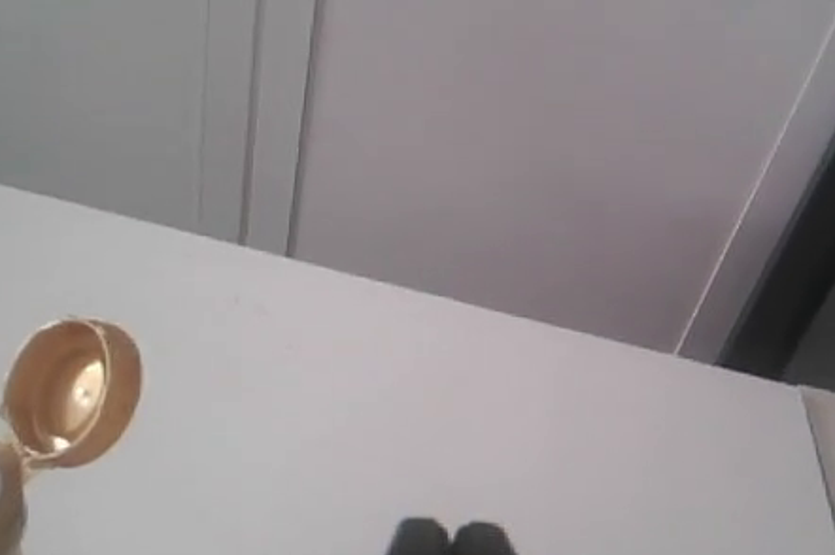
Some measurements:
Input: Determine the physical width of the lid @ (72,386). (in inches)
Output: Just about 1.4 in.
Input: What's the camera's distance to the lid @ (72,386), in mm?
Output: Close to 252 mm.
